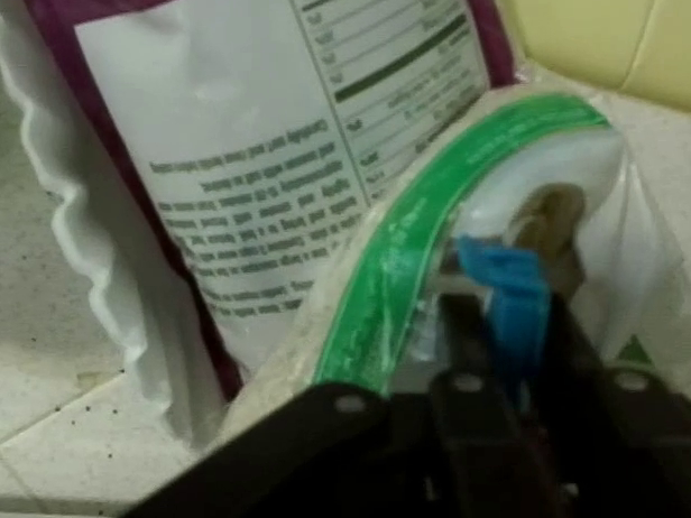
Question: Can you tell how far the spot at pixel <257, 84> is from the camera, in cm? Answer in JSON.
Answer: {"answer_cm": 18.3}

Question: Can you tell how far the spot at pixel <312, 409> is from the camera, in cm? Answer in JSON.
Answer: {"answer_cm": 11.8}

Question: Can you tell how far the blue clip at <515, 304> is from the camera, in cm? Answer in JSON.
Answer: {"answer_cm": 14.8}

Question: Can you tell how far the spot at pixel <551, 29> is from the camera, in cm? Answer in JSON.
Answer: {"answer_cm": 24.4}

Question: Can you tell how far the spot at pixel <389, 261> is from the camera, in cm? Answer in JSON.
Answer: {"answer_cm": 17.4}

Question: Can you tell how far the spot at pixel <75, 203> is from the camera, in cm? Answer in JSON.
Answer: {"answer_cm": 19.8}

